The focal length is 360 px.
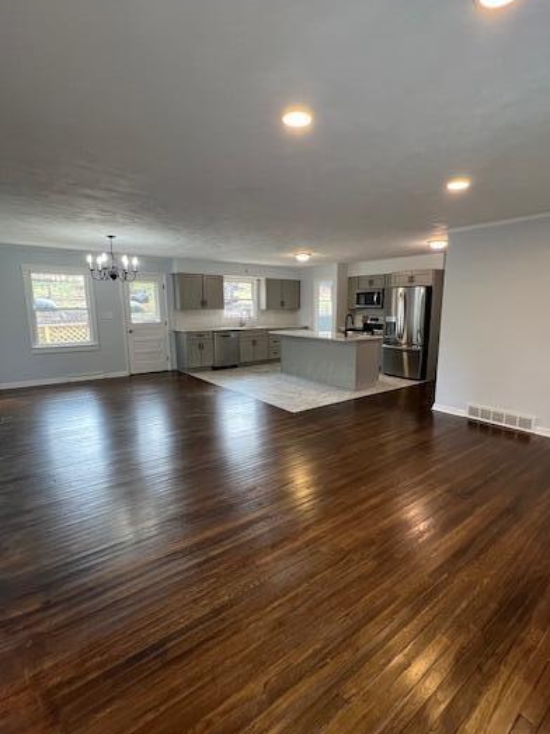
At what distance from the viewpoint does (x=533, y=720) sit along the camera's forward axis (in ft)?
4.24

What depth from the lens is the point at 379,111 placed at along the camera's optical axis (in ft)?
6.15

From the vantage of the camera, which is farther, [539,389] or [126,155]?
[539,389]

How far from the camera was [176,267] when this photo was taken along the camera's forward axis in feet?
26.3

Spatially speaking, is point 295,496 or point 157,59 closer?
point 157,59

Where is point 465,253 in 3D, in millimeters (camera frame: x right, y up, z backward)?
(2494, 1483, -4616)

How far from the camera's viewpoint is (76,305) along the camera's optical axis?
7.11 m

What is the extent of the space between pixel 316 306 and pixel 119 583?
8396 mm

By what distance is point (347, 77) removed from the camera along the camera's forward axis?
161 centimetres

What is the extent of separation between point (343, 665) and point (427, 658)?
375mm

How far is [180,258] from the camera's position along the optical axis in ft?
26.0

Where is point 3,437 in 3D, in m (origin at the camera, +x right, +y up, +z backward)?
(-3.14, -0.82, -4.35)

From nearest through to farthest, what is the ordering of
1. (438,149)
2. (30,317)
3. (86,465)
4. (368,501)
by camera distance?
1. (438,149)
2. (368,501)
3. (86,465)
4. (30,317)

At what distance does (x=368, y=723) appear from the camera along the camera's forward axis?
1.31 m

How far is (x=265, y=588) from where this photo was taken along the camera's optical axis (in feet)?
6.49

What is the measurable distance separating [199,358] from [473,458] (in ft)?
20.0

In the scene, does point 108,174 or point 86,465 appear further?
point 86,465

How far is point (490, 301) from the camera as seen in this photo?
4.44 meters

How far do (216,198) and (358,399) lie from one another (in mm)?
3667

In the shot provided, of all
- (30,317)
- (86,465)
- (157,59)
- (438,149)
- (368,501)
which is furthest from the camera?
(30,317)

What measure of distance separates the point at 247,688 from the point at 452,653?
2.98 feet

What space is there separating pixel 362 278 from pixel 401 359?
238cm

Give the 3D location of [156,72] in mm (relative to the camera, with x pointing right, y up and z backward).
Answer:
(-507, 1274, -1602)
